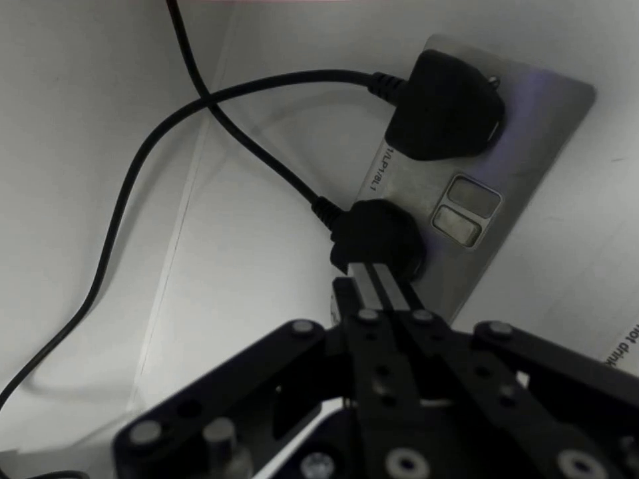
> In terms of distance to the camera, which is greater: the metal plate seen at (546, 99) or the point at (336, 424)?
The metal plate seen at (546, 99)
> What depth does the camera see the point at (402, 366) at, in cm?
9.9 centimeters
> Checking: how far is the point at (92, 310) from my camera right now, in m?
0.397 meters
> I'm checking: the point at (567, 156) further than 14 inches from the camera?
No
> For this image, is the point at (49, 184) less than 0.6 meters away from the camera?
Yes
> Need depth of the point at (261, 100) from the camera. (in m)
0.329 meters
